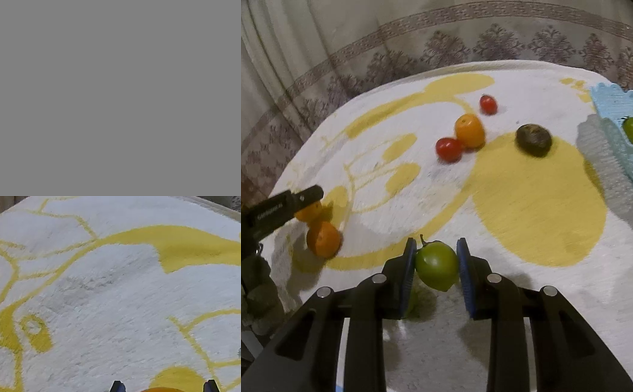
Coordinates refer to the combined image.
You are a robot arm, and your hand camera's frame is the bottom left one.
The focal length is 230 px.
The depth at the white-and-yellow blanket near (92, 305) is 7 inches.
From the viewpoint of this photo, the surface at (119, 390) is 4 inches away.
Looking at the surface at (228, 239) and the surface at (151, 316), what sits nearer the lens is the surface at (151, 316).
The surface at (116, 247) appears at a camera distance of 9 inches.
The surface at (225, 308) lies at roughly 8 inches from the camera.
The range from the camera to the surface at (98, 216) is 11 inches.
